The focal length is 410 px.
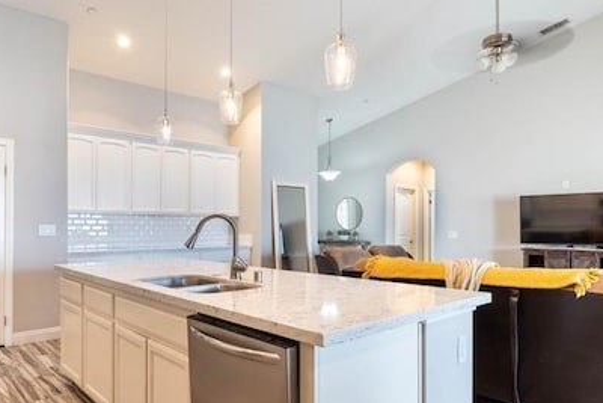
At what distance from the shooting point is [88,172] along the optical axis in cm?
470

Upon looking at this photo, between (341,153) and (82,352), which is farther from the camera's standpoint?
(341,153)

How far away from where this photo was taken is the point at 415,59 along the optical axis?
629 centimetres

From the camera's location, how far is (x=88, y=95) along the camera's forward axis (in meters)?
5.17

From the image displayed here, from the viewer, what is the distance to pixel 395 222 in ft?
27.1

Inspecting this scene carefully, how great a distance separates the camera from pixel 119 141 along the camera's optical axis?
500 cm

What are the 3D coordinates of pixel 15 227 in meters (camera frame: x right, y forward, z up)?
(-2.87, 3.87, -0.26)

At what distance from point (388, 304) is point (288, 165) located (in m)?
4.75

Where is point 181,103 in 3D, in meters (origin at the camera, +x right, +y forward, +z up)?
(-1.78, 5.97, 1.42)

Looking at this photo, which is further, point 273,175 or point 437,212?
point 437,212

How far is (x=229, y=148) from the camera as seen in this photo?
20.1ft

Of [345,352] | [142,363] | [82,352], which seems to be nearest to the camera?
[345,352]

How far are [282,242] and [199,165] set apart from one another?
167cm

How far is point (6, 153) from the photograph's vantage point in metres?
3.84

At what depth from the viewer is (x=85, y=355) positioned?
2.55 metres

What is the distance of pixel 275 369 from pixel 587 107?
21.8 ft

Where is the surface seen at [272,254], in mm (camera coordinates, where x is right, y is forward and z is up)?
(-457, 6004, -795)

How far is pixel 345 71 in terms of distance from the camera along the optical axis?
8.62 feet

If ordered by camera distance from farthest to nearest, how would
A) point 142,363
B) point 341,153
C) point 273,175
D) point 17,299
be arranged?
point 341,153
point 273,175
point 17,299
point 142,363

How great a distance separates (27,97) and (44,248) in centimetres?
154

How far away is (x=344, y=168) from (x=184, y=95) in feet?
13.6

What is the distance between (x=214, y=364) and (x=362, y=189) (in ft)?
24.3

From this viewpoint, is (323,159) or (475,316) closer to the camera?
(475,316)
